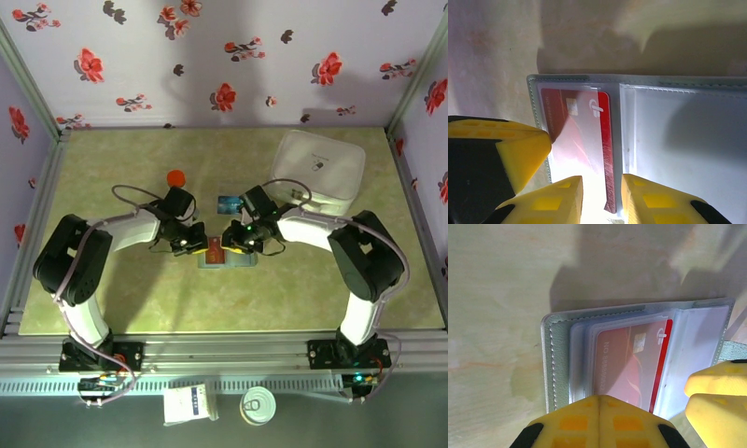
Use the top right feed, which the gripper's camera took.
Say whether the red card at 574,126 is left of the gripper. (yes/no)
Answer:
Yes
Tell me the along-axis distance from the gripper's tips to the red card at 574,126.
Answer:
3.4 centimeters
